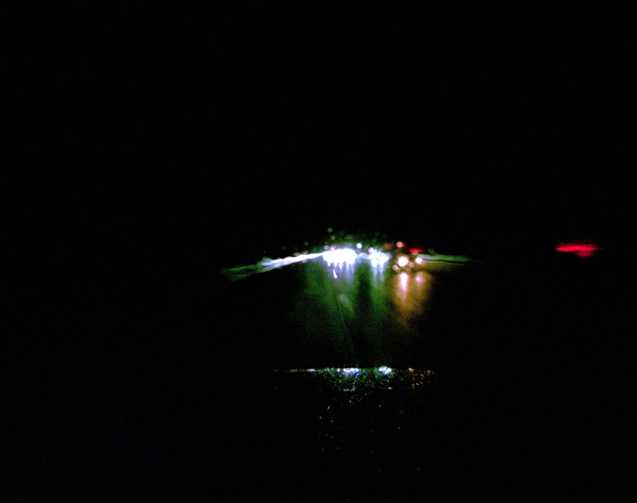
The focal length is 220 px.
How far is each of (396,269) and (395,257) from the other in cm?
118

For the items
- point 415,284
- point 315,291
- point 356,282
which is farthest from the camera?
point 356,282

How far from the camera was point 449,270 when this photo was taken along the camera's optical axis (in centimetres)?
1698

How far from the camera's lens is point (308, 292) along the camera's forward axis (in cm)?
938

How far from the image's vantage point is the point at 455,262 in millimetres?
22749

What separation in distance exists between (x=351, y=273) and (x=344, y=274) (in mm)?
924

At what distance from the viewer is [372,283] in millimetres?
11440

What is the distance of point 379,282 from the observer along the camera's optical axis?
1178 cm

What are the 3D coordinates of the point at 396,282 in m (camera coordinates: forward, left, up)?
(11.65, -3.98, -1.47)

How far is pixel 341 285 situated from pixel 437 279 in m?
5.59

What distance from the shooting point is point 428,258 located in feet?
95.3

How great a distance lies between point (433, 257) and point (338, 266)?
12.7m

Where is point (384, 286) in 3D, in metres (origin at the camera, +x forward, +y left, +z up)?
(10.56, -3.04, -1.50)

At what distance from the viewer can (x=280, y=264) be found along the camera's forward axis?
2105cm

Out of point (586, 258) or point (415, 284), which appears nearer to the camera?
point (415, 284)

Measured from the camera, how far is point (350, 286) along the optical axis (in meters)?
10.5

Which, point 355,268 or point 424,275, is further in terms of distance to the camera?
point 355,268

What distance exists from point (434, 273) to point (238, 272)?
40.2 ft

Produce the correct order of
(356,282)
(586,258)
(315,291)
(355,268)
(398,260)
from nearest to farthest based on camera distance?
1. (315,291)
2. (356,282)
3. (586,258)
4. (398,260)
5. (355,268)

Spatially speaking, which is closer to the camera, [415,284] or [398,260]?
[415,284]

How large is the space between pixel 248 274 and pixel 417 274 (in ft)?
35.8

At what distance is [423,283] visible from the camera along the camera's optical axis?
10880mm

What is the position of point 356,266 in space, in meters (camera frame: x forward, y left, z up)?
(23.82, -3.91, -1.35)
